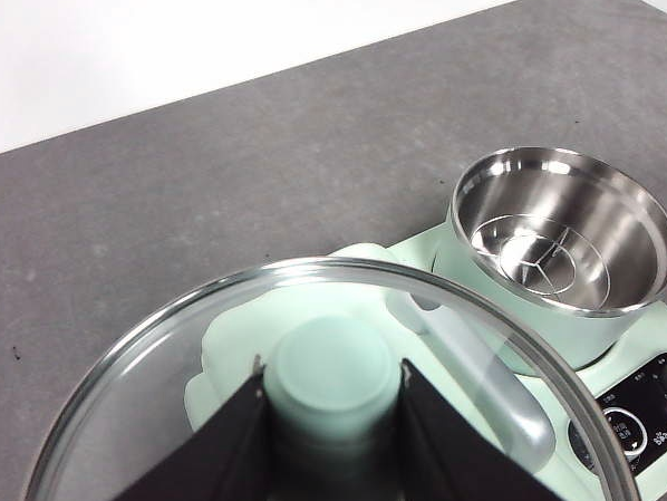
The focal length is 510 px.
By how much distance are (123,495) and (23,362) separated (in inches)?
16.88

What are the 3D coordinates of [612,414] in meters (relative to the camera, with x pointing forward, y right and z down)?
(0.346, 0.191, 0.112)

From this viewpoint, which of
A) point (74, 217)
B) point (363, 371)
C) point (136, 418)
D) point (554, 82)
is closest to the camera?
point (363, 371)

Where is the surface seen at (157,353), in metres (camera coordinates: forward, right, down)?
(0.165, -0.057, 0.033)

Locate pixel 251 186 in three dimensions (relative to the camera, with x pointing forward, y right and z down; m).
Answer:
(0.570, -0.092, -0.072)

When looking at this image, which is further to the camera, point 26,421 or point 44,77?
point 44,77

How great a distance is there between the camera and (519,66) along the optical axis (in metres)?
0.743

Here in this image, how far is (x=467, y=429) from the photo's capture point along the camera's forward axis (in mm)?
87

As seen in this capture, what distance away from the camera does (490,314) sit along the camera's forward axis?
0.180m

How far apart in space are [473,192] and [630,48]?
0.589 metres

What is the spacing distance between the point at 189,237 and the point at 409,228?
9.08 inches

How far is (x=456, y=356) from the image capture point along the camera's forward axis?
23.2 cm

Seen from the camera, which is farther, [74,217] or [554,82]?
[554,82]

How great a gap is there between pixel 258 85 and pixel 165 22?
0.146m

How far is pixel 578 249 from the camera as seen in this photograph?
0.420 metres

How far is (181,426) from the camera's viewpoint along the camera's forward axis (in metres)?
0.170

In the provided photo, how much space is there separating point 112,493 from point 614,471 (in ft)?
0.461

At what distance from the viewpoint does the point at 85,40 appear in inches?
21.61

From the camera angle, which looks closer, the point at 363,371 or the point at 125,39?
the point at 363,371

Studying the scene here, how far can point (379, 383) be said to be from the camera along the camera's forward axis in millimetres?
105

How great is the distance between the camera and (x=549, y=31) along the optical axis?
0.806 metres

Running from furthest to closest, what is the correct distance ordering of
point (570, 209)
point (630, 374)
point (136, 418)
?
1. point (570, 209)
2. point (630, 374)
3. point (136, 418)

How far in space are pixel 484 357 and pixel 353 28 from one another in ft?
1.933
